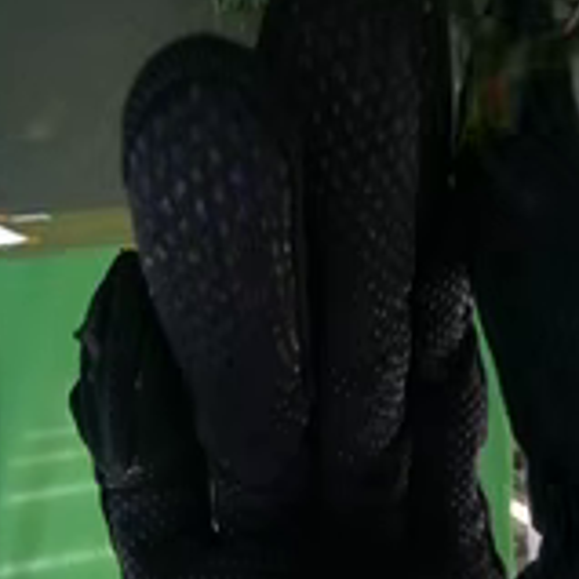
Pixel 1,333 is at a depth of 121 centimetres.
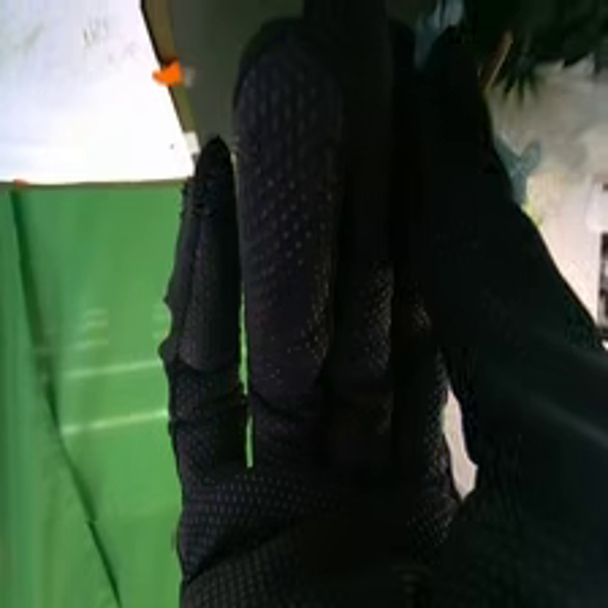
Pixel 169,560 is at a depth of 123 centimetres.
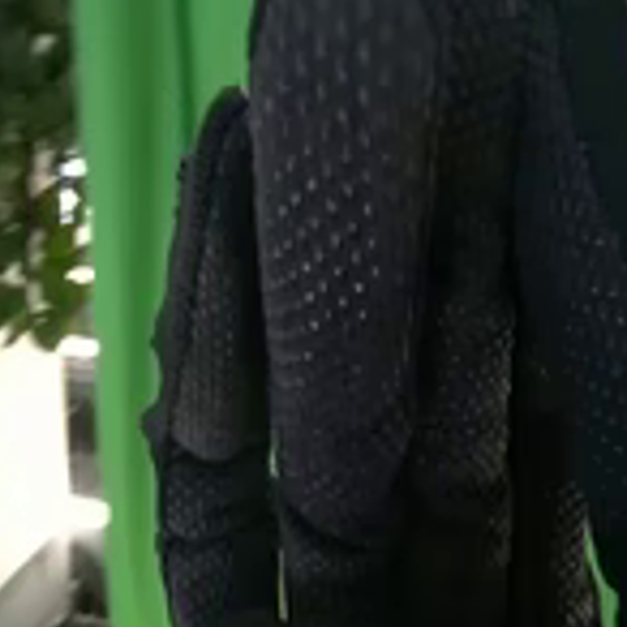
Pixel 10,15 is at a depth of 255 centimetres.
